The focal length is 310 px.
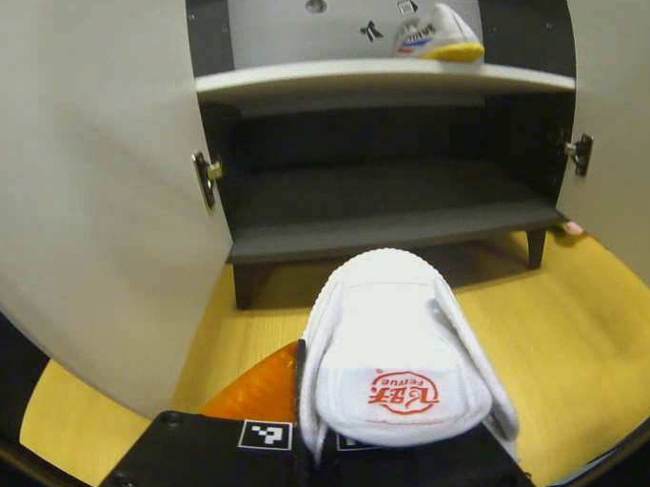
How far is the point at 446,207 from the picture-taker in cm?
36.5

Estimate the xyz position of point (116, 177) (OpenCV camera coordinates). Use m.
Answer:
(-0.122, -0.040, 0.144)

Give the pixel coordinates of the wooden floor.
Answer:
[575,341]

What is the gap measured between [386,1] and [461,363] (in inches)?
23.15

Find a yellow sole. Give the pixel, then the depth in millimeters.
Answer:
[457,52], 207 millimeters

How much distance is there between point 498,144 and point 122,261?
0.554 m

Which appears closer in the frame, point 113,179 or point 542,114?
point 113,179

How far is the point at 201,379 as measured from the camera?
1.019 ft

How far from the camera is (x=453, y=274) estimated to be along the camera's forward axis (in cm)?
42.1

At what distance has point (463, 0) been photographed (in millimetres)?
346

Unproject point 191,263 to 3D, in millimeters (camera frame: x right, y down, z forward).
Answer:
(-114, 22, 244)

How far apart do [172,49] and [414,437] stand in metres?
0.312

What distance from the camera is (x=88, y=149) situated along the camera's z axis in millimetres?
115

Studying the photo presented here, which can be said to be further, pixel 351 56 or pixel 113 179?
pixel 351 56

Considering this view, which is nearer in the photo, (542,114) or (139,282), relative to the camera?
(139,282)

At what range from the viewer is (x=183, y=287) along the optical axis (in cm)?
22.6

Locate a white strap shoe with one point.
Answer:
(394, 341)

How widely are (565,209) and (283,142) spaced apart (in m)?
0.468

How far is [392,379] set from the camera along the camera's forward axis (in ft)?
0.306

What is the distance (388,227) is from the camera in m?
0.342

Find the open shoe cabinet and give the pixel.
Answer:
[375,232]
